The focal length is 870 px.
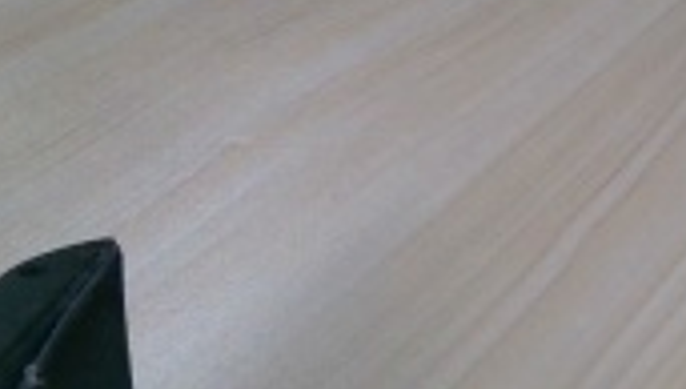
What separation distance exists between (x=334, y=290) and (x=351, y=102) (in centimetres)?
4.8

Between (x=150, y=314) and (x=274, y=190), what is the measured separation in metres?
0.04

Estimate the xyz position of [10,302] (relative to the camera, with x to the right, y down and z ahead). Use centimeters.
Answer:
(-3.2, 1.0, 8.4)

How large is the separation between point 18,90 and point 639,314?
0.449ft

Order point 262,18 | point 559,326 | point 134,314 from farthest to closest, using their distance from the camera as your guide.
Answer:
1. point 262,18
2. point 559,326
3. point 134,314

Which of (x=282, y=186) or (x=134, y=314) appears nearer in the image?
(x=134, y=314)

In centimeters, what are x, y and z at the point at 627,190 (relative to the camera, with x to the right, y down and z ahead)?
(6.7, -0.1, 20.3)

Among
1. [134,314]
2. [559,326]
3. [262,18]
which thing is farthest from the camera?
[262,18]

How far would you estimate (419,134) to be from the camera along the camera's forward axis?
0.20 metres

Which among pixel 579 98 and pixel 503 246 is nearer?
pixel 503 246

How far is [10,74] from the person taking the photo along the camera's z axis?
0.18m

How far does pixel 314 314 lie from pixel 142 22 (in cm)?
7.7

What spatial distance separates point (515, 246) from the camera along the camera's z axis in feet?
0.61

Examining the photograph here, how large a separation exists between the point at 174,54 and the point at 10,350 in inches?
4.87

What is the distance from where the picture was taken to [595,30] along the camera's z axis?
0.23 meters

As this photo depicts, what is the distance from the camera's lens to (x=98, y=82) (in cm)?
18.2

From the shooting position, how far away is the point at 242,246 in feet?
0.56

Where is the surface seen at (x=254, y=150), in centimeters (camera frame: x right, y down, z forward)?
(-1.8, -0.9, 18.3)

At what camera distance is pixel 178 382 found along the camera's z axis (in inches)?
5.98

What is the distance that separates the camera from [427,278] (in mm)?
176

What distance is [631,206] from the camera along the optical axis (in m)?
0.20

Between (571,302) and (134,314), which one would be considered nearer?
(134,314)

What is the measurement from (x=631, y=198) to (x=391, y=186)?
59 millimetres
